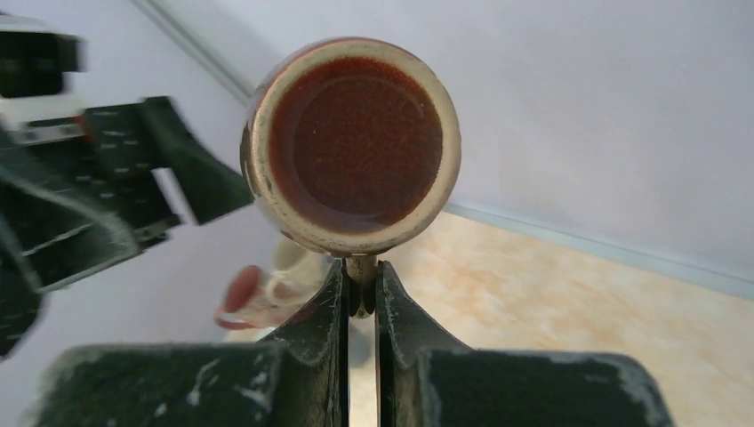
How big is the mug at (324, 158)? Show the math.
Physical size ≈ 5.5 cm
Opposite edges: (254, 194), (449, 97)
Apparent size = √((449 − 254)² + (194 − 97)²) = 218 px
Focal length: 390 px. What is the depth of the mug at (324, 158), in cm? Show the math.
Distance from the camera = focal length × physical size ÷ apparent size = 390 × 5.5 ÷ 218 = 9.8 cm
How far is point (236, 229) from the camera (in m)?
0.810
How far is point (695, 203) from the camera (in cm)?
32.9
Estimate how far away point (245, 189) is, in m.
0.252
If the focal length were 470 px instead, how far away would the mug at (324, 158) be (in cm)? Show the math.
Distance from the camera = focal length × physical size ÷ apparent size = 470 × 5.5 ÷ 218 = 11.9 cm
